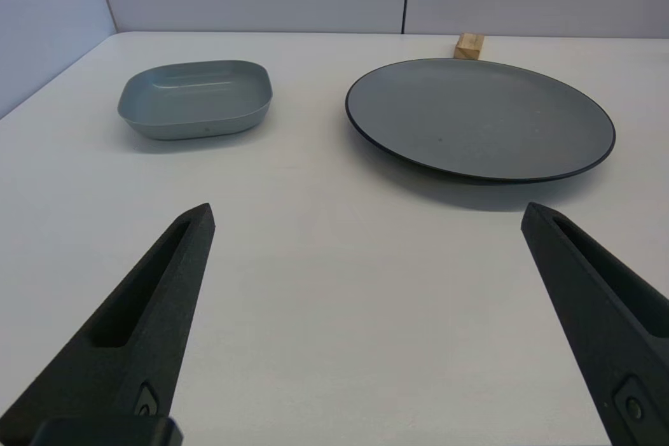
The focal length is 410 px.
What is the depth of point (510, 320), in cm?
22.0
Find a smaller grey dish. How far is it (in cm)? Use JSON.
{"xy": [196, 99], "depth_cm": 40.3}
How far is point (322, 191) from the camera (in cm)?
30.1
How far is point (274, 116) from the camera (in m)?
0.39
